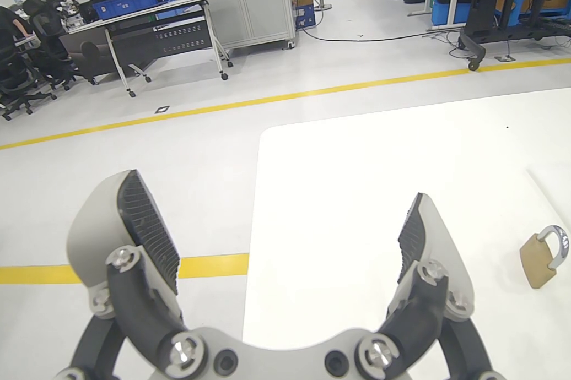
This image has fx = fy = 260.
The real-world width of the padlock at pixel (544, 258) is close to 1.5 in.
